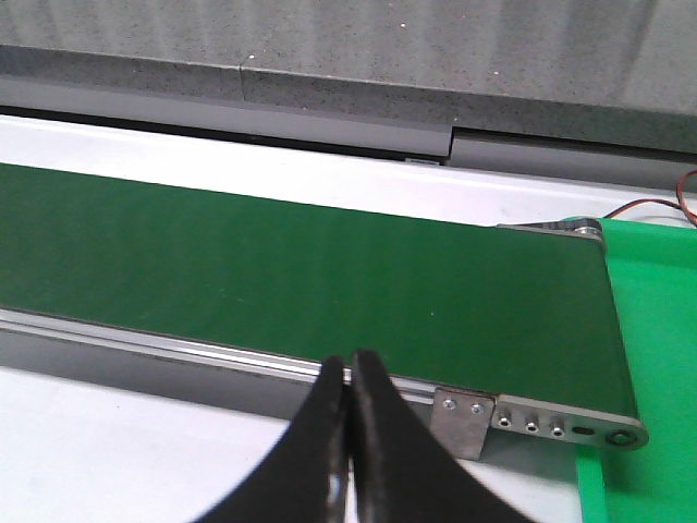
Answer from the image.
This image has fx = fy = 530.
The z-distance from the camera to the spot at (x=331, y=58) is 0.571 metres.
The depth at the spot at (x=221, y=264) is 0.379 metres.
Relative to the camera, the spot at (x=78, y=415) sits at a depth of 0.367 metres.
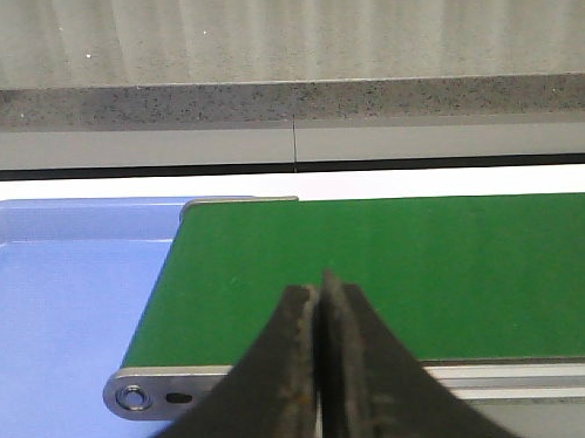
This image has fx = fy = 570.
The z-distance from the camera to the spot at (x=353, y=176) is 0.559 metres.
The depth at the spot at (x=211, y=424) is 0.071 metres.
Relative to the camera, the spot at (x=272, y=111) sits at a depth of 0.555 metres.
